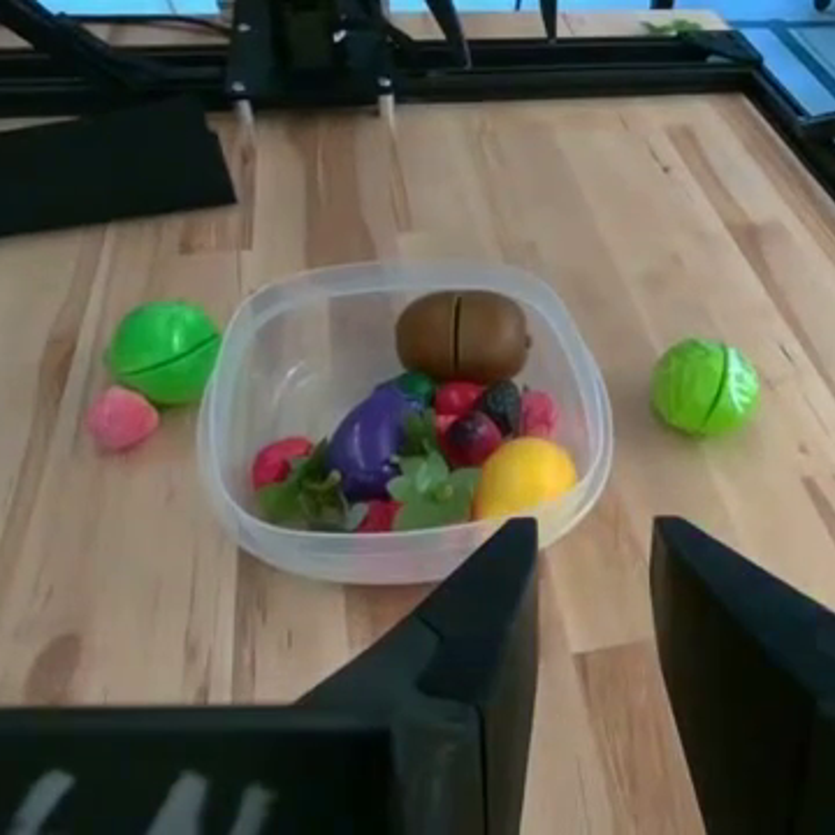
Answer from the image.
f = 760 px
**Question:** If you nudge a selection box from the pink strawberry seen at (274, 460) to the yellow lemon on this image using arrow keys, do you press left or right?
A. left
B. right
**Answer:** B

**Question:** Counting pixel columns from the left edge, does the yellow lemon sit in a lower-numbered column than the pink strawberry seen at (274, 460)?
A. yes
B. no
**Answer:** B

